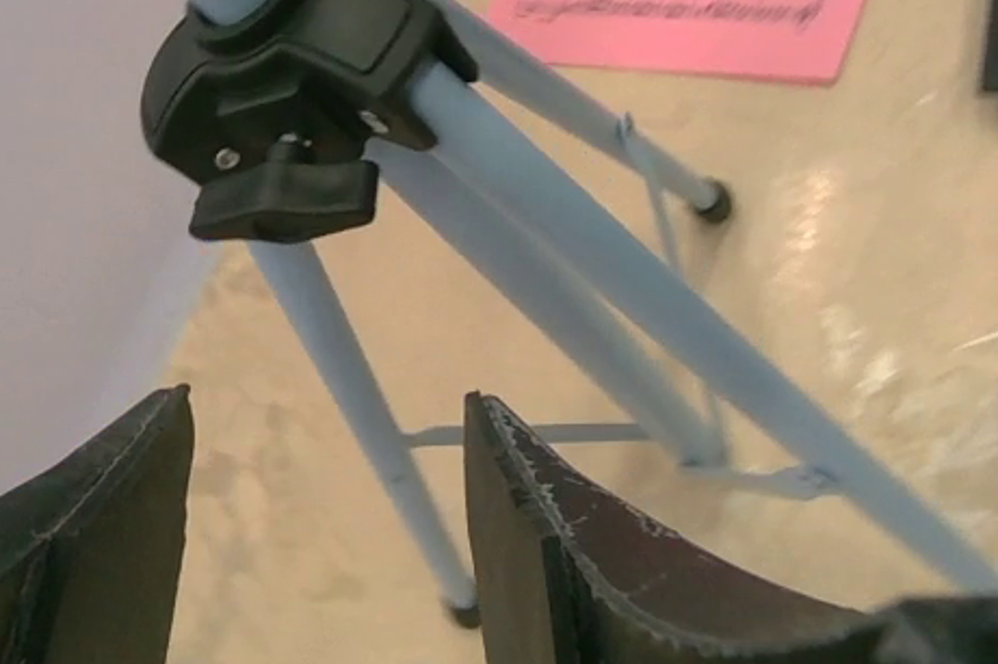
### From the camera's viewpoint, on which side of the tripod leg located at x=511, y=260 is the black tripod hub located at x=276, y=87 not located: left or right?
Right.

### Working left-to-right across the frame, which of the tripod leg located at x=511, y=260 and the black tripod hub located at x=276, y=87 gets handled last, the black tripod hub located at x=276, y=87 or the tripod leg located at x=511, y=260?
The tripod leg.

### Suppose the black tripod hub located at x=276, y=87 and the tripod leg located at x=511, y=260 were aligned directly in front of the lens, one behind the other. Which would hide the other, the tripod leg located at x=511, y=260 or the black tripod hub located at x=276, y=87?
The black tripod hub.

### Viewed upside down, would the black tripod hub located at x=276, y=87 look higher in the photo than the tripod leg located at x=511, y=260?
No.

